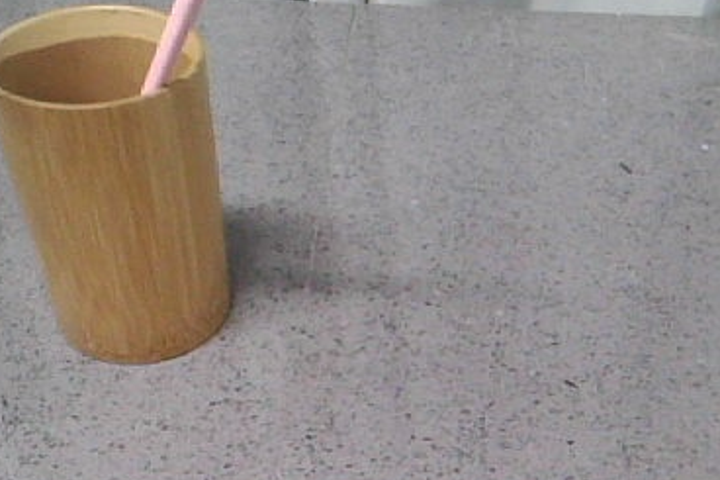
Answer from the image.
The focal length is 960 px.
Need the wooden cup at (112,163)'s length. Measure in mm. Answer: About 147 mm.
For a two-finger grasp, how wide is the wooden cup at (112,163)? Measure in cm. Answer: About 7.5 cm.
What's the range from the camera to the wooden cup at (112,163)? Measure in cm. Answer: About 34.6 cm.
